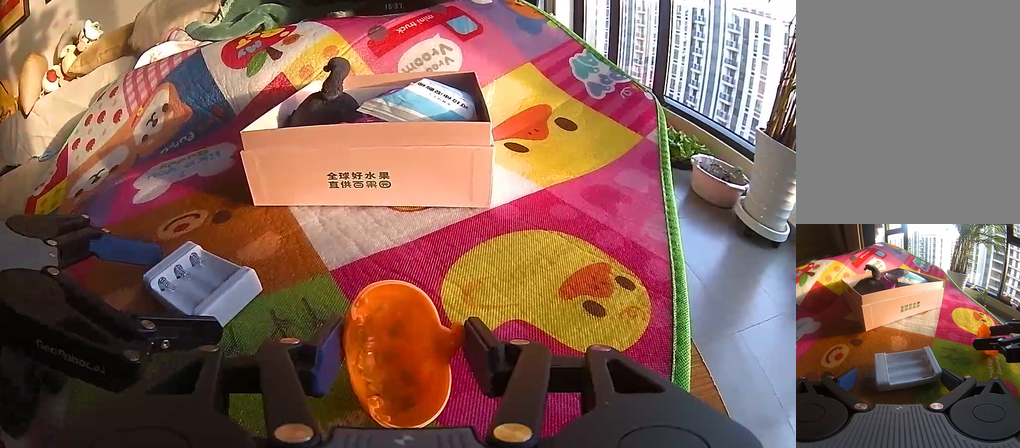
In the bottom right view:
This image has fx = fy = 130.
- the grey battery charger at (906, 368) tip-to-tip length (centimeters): 7.2
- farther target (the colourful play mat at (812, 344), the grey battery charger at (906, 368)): colourful play mat
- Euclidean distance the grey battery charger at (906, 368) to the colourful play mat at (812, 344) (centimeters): 18.5
